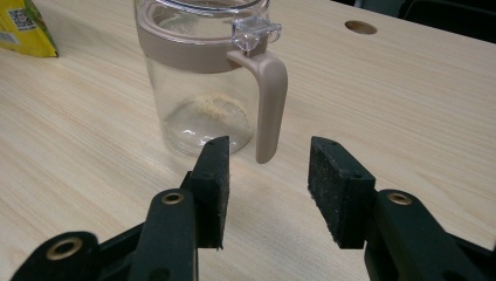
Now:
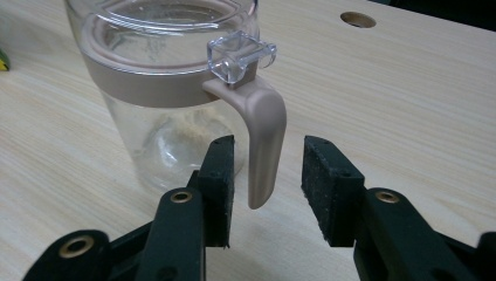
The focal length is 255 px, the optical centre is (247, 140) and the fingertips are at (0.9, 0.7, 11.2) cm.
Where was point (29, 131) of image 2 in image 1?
[76, 104]
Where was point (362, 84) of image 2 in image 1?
[359, 81]
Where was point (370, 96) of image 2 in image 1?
[366, 90]
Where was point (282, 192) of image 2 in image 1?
[284, 160]
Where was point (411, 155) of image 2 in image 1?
[399, 138]
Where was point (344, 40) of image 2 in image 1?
[346, 43]
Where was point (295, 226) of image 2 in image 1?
[297, 187]
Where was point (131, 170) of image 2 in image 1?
[159, 136]
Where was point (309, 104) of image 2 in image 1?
[311, 94]
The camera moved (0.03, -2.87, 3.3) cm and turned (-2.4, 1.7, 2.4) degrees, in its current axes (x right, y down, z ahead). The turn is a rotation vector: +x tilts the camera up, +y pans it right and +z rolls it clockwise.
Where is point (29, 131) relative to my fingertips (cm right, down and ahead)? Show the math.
Match in image 1: (76, 104)
Lens distortion: small
With the camera's turn undone = (76, 104) rotated by (2.4, -1.7, -2.4) degrees = (62, 100)
Disparity in x = 62 - 29 = 33 px
Pixels from centre = 62 - 247 = -185 px
Depth = (focal length · move right - pixels from centre · move ahead) / disparity = (255 · 0.03 - (-185) · 3.3) / 33 = (7.65 - (-610.5)) / 33 = 618.15 / 33 = 18.7 cm
Right of the camera = (x - centre x) · depth / focal length = (29 - 247) · 18.7 / 255 = -16.0 cm
Down from the camera = (y - centre y) · depth / focal length = (131 - 140) · 18.7 / 255 = -0.7 cm
From the fingertips = (right, down, depth) - fingertips = (-16.0, -0.7, 18.7) - (0.9, 0.7, 11.2) = (-16.9, -1.4, 7.5) cm
If I closed now, would that point be between the fingertips? no
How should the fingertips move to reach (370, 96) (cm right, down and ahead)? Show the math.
Match in image 1: (366, 90)
Lens distortion: small
With the camera's turn undone = (366, 90) rotated by (2.4, -1.7, -2.4) degrees = (356, 75)
Disparity in y = 75 - 96 = -21 px
Pixels from centre = 75 - 140 = -65 px
Depth = (focal length · move down - pixels from centre · move ahead) / disparity = (255 · (-2.87) - (-65) · 3.3) / (-21) = (-731.85 - (-214.5)) / (-21) = -517.35 / (-21) = 24.6 cm
Right of the camera = (x - centre x) · depth / focal length = (370 - 247) · 24.6 / 255 = 11.9 cm
Down from the camera = (y - centre y) · depth / focal length = (96 - 140) · 24.6 / 255 = -4.2 cm
From the fingertips = (right, down, depth) - fingertips = (11.9, -4.2, 24.6) - (0.9, 0.7, 11.2) = (11.0, -4.9, 13.4) cm
If I closed now, would that point be between the fingertips? no
